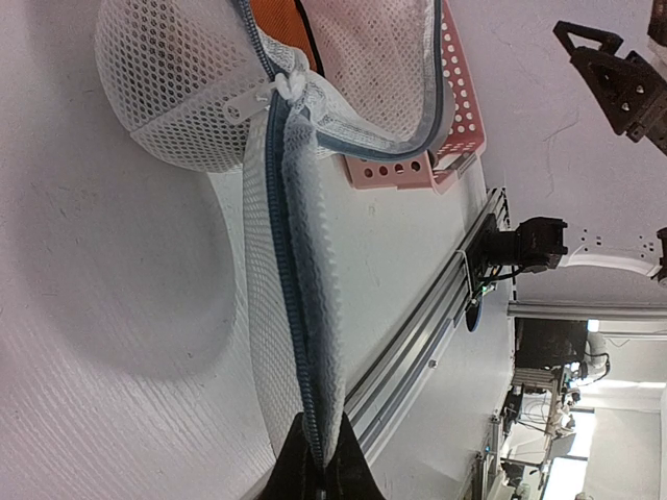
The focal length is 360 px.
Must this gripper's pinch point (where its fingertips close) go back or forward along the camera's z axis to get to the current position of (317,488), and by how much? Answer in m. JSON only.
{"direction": "back", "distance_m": 0.029}

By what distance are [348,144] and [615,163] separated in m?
0.70

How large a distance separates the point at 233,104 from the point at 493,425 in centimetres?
93.8

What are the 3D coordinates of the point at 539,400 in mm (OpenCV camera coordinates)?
(1935, 1407, 2600)

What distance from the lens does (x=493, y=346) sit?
2.324 feet

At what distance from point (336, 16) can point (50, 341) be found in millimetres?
268

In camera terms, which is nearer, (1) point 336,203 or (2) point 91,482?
(2) point 91,482

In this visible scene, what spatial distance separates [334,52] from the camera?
0.22 metres

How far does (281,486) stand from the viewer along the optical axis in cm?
5.8

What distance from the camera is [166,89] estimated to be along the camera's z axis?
0.397 feet

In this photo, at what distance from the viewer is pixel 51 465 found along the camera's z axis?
124 millimetres

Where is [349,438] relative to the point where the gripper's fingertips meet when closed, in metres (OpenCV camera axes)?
(0.007, -0.006, -0.016)

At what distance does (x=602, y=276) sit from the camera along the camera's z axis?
639 millimetres

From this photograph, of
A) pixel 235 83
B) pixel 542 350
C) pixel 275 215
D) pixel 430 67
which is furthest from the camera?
pixel 542 350

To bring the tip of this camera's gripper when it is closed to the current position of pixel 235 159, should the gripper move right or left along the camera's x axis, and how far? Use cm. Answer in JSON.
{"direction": "left", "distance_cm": 3.9}

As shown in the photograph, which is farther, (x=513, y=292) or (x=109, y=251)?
(x=513, y=292)

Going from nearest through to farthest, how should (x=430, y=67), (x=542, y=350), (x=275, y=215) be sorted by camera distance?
(x=275, y=215) → (x=430, y=67) → (x=542, y=350)

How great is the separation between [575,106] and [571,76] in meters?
0.06

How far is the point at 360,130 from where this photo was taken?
157 mm

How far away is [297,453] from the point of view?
2.75 inches

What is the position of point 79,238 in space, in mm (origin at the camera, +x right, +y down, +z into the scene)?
(-124, -3, 151)

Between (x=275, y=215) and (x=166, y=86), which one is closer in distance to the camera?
(x=275, y=215)

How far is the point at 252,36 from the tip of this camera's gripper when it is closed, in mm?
121

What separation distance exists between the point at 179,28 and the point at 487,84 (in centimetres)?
69.9

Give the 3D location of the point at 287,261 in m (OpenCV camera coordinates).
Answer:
(-0.008, 0.004, 0.074)

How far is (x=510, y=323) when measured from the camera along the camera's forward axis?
84.3 centimetres

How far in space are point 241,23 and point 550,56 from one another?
0.70 meters
